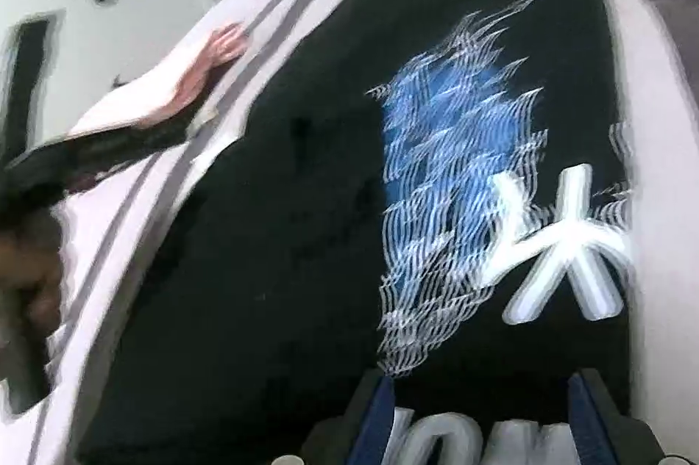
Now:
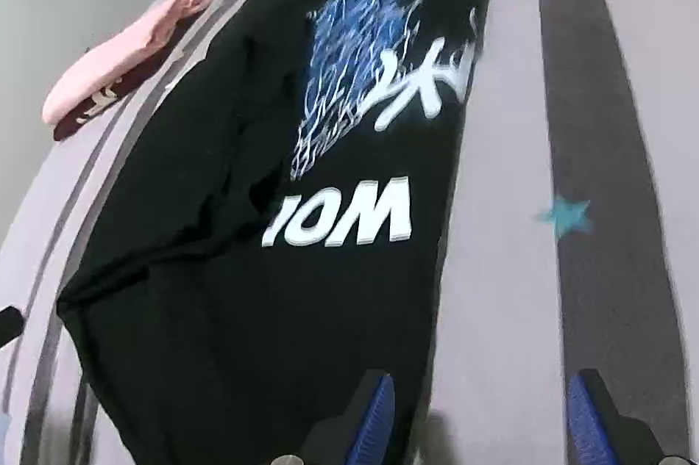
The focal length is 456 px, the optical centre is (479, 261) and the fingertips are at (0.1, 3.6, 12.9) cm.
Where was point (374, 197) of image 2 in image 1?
[526, 449]
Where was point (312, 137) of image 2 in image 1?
[408, 309]
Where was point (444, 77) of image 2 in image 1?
[607, 248]
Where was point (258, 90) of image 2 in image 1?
[320, 200]
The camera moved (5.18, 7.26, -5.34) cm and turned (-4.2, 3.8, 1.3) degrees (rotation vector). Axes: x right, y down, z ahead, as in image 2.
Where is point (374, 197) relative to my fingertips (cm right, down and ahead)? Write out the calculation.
In image 1: (526, 449)
Lens distortion: small
Corrected for the turn = (526, 449) rotated by (4.2, -3.8, -1.3) degrees = (498, 409)
Shift in y = 409 - 197 = 212 px
Pixels from centre = 409 - 261 = 148 px
Depth = (focal length × move down - pixels from centre × move ahead) / shift = (456 × 7.26 - 148 × (-5.34)) / 212 = (3310.56 - (-790.32)) / 212 = 4100.88 / 212 = 19.3 cm
Right of the camera ≈ -4.6 cm
Down from the camera ≈ -2.8 cm
From the fingertips = (right, down, depth) - fingertips = (-4.6, -2.8, 19.3) - (0.1, 3.6, 12.9) = (-4.7, -6.4, 6.4) cm
Between the fingers? no
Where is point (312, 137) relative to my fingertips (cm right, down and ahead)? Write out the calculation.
In image 1: (408, 309)
Lens distortion: too large to triangulate
Depth ≈ 22.4 cm
Right of the camera ≈ -8.9 cm
Down from the camera ≈ -6.6 cm
From the fingertips = (right, down, depth) - fingertips = (-8.9, -6.6, 22.4) - (0.1, 3.6, 12.9) = (-9.0, -10.2, 9.5) cm
Between the fingers? no
